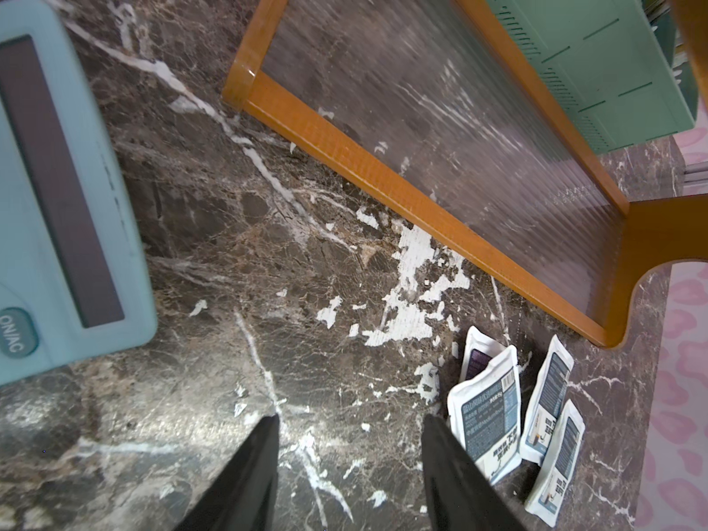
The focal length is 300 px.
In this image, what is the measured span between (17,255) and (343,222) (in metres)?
0.154

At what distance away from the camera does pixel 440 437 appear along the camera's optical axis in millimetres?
82

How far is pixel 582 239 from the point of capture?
0.381m

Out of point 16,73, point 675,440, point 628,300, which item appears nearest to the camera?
point 16,73

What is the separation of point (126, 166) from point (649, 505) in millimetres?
925

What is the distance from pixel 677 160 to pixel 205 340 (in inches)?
33.76

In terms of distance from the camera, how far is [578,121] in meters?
0.331

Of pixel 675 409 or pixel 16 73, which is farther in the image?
pixel 675 409

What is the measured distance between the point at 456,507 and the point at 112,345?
5.07 inches

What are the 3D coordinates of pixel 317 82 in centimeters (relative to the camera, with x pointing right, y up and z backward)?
(-2.4, 11.0, -19.0)

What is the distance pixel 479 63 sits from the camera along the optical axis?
0.895ft

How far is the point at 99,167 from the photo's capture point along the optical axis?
4.10 inches

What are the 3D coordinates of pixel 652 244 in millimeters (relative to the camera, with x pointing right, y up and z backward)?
(370, 25, -371)

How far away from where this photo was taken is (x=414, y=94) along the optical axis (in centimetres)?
23.5

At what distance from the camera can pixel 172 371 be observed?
157mm

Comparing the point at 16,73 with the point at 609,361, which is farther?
the point at 609,361

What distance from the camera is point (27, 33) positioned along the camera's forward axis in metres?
0.098

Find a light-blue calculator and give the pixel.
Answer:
(28, 205)
